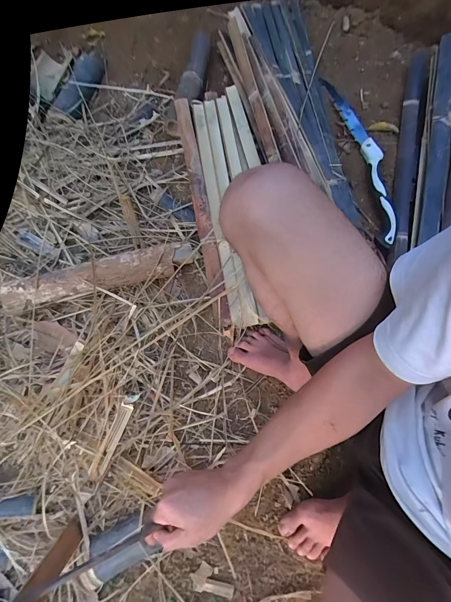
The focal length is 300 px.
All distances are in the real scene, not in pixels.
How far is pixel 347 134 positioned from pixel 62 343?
95.9 cm

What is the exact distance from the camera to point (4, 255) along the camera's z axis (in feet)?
2.478

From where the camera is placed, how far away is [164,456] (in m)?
0.620

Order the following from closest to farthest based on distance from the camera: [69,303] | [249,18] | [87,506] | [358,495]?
[358,495], [87,506], [69,303], [249,18]

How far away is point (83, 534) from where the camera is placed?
562mm

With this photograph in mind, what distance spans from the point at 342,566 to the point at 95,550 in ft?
1.464

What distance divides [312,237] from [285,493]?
1.708 feet

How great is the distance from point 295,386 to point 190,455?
0.843ft

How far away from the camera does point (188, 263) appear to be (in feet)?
2.529

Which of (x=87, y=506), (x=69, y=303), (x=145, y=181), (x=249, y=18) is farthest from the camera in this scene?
(x=249, y=18)

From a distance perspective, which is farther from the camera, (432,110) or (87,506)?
(432,110)

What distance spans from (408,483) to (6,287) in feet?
2.600

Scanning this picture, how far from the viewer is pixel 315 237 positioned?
0.342m

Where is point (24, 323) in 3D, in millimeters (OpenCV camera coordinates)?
(-466, 51, 706)

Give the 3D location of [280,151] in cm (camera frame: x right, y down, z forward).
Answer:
(14.7, -39.7, 80.9)

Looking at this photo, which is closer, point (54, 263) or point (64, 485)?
point (64, 485)

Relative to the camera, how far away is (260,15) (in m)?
1.021

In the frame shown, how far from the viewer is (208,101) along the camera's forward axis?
0.847 meters

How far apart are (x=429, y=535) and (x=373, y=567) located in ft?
0.235

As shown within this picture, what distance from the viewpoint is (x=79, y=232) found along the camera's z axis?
0.769m

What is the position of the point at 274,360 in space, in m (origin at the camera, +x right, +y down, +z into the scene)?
(0.103, 0.125, 0.638)

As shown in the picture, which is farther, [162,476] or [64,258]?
[64,258]

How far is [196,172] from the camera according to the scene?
0.786 m
